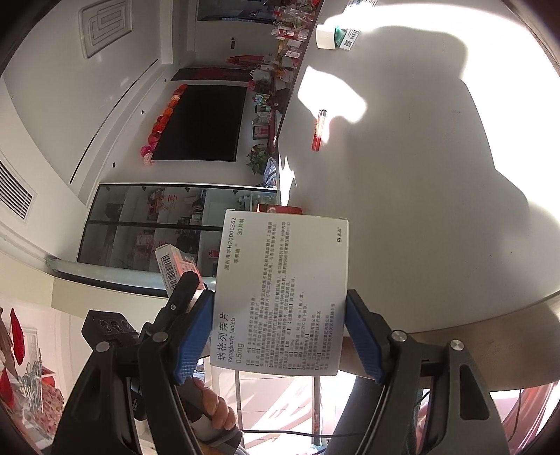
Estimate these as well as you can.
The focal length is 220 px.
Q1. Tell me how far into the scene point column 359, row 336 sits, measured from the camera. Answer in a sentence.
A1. The camera is separated from point column 359, row 336 by 3.3 in.

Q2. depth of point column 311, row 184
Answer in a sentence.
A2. In camera coordinates, point column 311, row 184 has a depth of 14.2 in.

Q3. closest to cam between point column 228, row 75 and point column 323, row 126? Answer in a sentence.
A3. Between point column 323, row 126 and point column 228, row 75, the nearer to the camera turns out to be point column 323, row 126.

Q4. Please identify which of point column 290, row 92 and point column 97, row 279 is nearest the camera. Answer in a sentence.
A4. Of point column 97, row 279 and point column 290, row 92, the one nearer the lens is point column 290, row 92.

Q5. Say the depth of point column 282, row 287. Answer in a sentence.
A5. Point column 282, row 287 appears at a camera distance of 4.2 in.

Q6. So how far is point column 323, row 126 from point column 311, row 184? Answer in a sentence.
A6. Between point column 323, row 126 and point column 311, row 184, the distance is 4.0 in.

